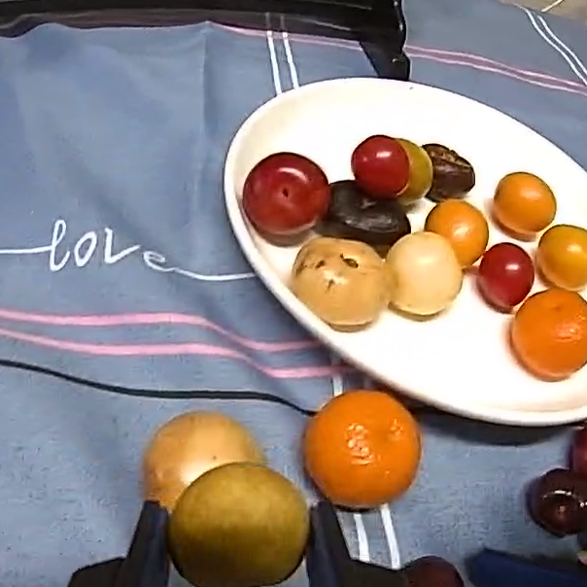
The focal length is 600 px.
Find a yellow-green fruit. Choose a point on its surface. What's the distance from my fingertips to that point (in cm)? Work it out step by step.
Where the fingertips would meet: pixel (232, 519), depth ≈ 13.1 cm
Yellow-green fruit: pixel (237, 527), depth ≈ 10.9 cm
Ahead = object depth - fingertip depth = 10.9 - 13.1 = -2.2 cm
Right of the fingertips ≈ 0.1 cm
Down from the fingertips ≈ -0.4 cm
Total distance = √(ahead² + right² + down²) = √((-2.2)² + 0.1² + (-0.4)²) = 2.2 cm
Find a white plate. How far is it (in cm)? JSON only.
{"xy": [459, 364], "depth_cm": 26.9}
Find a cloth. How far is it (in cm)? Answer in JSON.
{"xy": [17, 263], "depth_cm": 27.7}
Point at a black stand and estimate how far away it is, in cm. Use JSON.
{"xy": [362, 9], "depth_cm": 42.5}
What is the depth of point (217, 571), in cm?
11.1
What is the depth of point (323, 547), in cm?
10.4
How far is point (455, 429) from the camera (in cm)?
25.7
